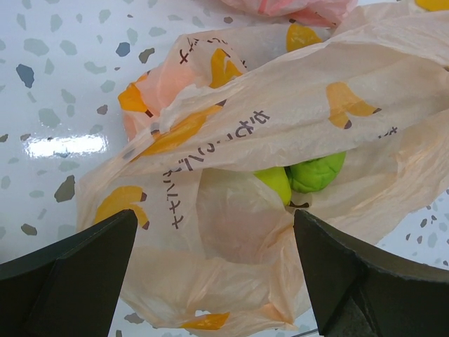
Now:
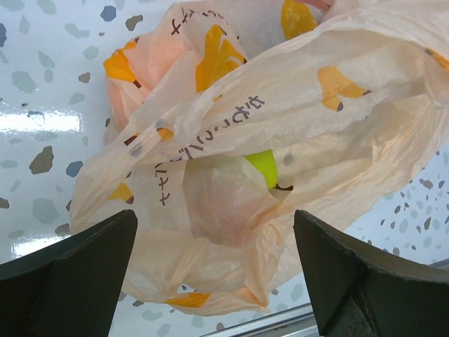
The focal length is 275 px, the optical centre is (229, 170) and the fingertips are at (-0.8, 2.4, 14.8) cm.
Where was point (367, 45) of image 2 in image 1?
[378, 61]
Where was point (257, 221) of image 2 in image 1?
[274, 239]
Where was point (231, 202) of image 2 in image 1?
[247, 220]
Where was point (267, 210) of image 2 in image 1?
[285, 227]
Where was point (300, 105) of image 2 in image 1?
[306, 122]
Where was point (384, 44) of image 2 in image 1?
[398, 61]
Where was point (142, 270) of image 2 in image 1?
[157, 295]
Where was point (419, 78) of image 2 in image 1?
[439, 96]
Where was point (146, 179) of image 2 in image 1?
[159, 203]
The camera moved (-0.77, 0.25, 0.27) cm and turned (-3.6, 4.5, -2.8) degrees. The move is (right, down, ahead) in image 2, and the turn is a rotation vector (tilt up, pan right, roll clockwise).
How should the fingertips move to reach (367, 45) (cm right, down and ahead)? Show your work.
In image 1: (378, 61)
Lens distortion: small
With the camera's turn undone = (378, 61) rotated by (3.6, -4.5, 2.8) degrees = (360, 52)
Disparity in x = 360 - 367 = -7 px, too small to triangulate
Depth: about 17.7 cm
Right of the camera: about 9.0 cm
Down from the camera: about -8.2 cm
From the fingertips = (right, down, depth) - fingertips = (9.0, -8.2, 17.7) - (-0.8, 2.4, 14.8) = (9.8, -10.6, 2.9) cm
Between the fingers? no
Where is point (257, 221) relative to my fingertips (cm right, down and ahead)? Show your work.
In image 1: (274, 239)
Lens distortion: small
With the camera's turn undone = (274, 239) rotated by (3.6, -4.5, 2.8) degrees = (249, 222)
Disparity in x = 249 - 257 = -8 px, too small to triangulate
Depth: about 23.0 cm
Right of the camera = (x - centre x) * depth / focal length = (257 - 229) * 23.0 / 275 = 2.3 cm
Down from the camera = (y - centre y) * depth / focal length = (221 - 170) * 23.0 / 275 = 4.3 cm
From the fingertips = (right, down, depth) - fingertips = (2.3, 4.3, 23.0) - (-0.8, 2.4, 14.8) = (3.1, 1.9, 8.2) cm
Between the fingers? no
